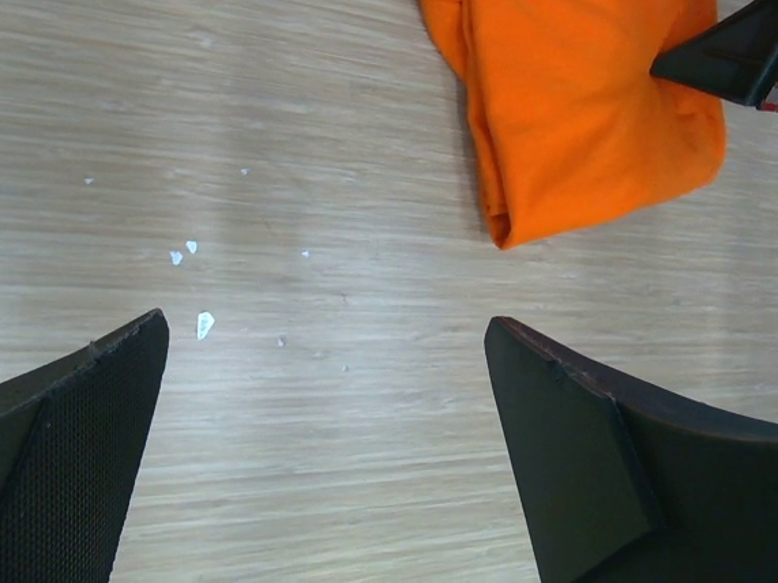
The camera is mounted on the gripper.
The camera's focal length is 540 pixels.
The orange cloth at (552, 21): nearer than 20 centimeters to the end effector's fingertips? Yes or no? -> no
